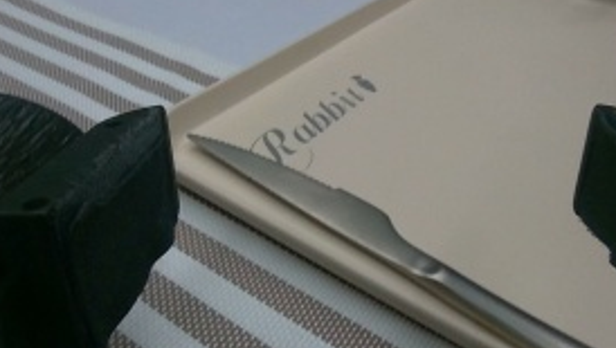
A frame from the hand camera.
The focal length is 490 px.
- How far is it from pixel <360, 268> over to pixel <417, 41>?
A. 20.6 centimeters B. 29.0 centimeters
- A
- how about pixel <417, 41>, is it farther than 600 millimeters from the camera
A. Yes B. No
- B
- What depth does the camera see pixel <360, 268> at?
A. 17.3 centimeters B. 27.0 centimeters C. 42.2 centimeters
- A
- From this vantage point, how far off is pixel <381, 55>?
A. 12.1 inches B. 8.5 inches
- A
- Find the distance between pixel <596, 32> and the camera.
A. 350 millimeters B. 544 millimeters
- A
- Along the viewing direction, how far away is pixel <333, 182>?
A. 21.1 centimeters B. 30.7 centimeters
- A
